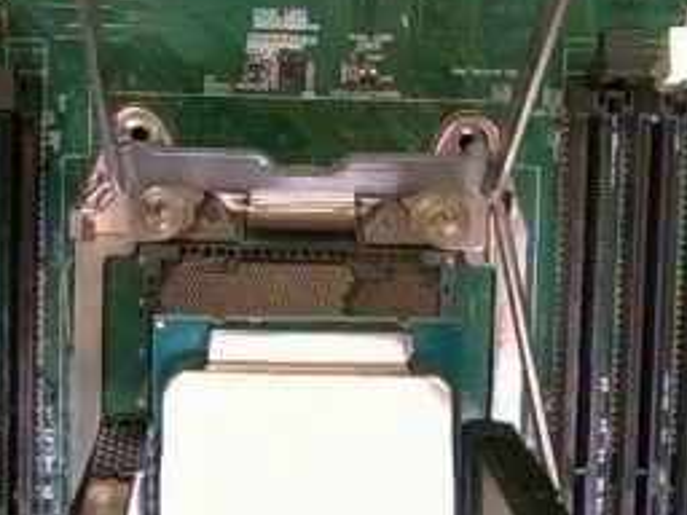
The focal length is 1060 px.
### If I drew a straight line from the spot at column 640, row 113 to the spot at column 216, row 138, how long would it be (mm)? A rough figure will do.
Roughly 69 millimetres in a straight line.

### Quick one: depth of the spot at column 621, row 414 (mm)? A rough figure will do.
The depth is 186 millimetres.

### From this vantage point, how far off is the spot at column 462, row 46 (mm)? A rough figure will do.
177 millimetres.

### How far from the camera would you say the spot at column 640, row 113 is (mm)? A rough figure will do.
About 175 millimetres from the camera.

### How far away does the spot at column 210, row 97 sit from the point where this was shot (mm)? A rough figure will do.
Depth: 175 millimetres.

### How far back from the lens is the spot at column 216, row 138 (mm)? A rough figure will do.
The depth is 176 millimetres.

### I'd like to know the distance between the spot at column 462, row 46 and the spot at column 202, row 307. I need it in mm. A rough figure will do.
About 61 millimetres, straight-line.

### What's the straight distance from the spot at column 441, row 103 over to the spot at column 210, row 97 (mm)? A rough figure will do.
approx 39 millimetres

